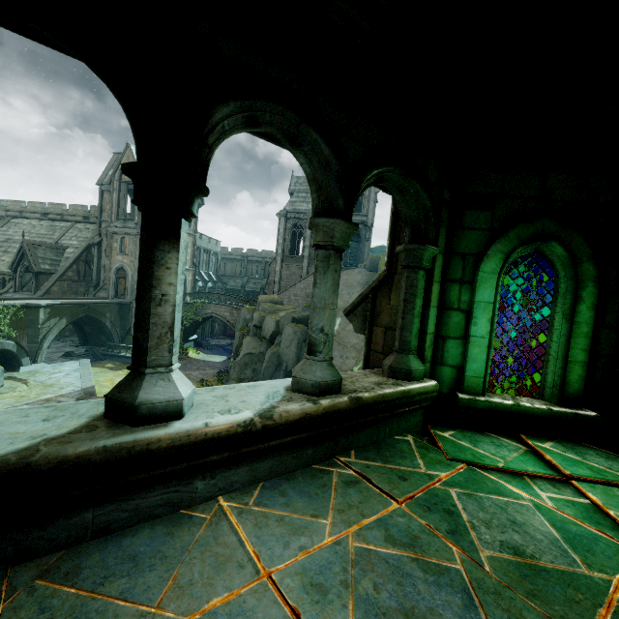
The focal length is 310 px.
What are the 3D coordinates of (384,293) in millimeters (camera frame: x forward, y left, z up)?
(4043, -979, 208)

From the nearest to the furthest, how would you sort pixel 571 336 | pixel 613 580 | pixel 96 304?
pixel 613 580 → pixel 571 336 → pixel 96 304

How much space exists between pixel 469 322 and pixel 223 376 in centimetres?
2942

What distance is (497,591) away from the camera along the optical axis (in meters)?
1.66

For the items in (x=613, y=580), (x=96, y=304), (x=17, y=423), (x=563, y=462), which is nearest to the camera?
(x=17, y=423)

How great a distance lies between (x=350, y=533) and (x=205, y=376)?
1209 inches

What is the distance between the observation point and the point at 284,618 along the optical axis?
143cm

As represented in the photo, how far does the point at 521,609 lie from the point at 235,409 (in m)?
1.91

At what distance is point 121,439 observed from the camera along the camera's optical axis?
1.67 meters

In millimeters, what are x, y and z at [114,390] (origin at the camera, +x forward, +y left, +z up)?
(1878, 1183, -490)

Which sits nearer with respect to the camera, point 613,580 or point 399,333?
point 613,580

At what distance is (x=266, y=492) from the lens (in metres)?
2.29

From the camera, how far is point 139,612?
1397 mm

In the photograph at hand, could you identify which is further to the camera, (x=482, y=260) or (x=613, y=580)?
(x=482, y=260)

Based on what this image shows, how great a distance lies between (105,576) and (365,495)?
1665 mm

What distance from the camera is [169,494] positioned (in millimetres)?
1986

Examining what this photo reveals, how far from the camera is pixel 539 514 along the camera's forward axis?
2373 millimetres

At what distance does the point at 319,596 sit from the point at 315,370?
4.80 feet

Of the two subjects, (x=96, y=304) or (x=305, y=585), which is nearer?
(x=305, y=585)

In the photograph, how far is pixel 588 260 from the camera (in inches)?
138

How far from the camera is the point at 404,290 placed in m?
3.56

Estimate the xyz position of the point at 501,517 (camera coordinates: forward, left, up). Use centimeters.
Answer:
(228, -142, -154)

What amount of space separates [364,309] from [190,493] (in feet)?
9.75
